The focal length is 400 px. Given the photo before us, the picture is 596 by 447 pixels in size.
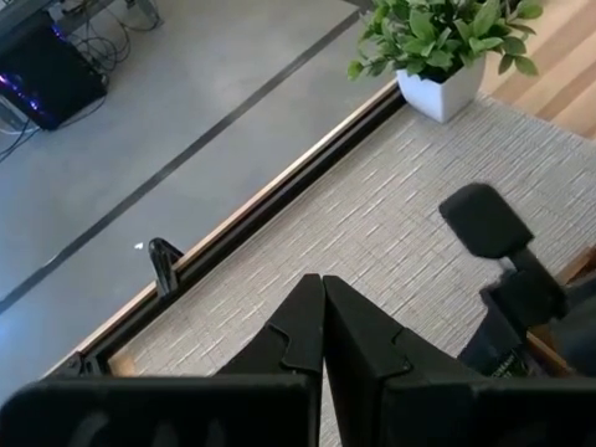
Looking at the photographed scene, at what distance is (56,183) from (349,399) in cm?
257.0

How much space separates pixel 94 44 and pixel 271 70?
1.49 meters

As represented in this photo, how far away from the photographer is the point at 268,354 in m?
0.06

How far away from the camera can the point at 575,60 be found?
0.44m

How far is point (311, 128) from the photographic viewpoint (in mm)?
1796

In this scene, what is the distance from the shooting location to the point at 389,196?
0.43 meters

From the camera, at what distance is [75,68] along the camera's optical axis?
2.38 metres

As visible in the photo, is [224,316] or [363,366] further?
[224,316]

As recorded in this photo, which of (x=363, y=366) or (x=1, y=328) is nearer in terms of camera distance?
(x=363, y=366)

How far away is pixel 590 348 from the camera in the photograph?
157mm

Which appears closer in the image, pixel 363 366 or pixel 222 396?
pixel 222 396

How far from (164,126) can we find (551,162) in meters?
2.09

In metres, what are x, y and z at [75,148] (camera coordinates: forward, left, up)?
(2.355, 1.324, 0.447)

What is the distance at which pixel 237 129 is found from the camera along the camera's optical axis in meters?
1.96

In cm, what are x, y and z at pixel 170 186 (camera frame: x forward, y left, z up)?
(190.1, 60.5, 17.4)

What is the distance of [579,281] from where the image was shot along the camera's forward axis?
19.0 centimetres

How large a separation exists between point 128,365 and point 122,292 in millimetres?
1351
